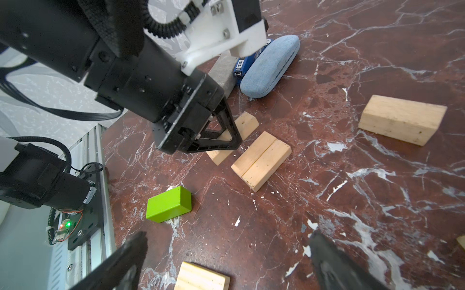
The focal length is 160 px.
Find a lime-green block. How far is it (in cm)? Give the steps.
Location: (172, 203)
Opposite edges: (146, 213), (191, 196)
Span in the image = sqrt((191 - 146)^2 + (213 - 196)^2) = 48 px
Real span ≈ 6.9 cm
Depth = focal length * real span / span in the image = 160 * 6.9 / 48 = 23.0 cm
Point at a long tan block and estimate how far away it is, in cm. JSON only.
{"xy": [404, 120], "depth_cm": 17.2}
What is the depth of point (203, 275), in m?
0.185
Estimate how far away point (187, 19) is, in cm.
12.7
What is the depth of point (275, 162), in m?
0.220
